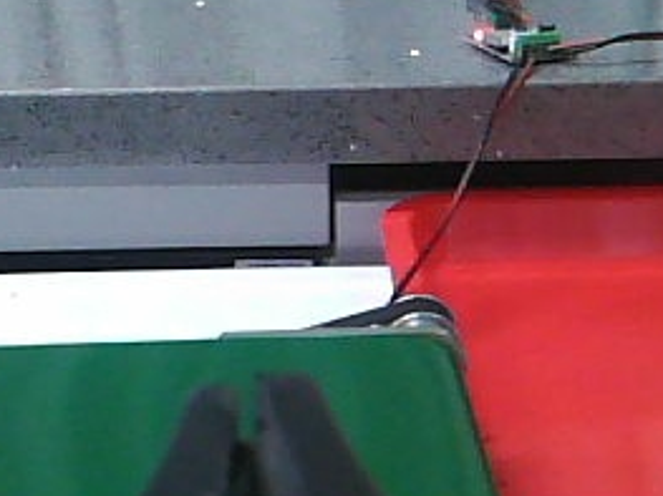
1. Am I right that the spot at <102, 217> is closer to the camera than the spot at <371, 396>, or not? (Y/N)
N
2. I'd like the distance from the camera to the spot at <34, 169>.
around 59 cm
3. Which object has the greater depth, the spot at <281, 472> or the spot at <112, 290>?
the spot at <112, 290>
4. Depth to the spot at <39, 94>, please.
around 56 cm
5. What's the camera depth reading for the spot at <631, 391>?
around 51 cm
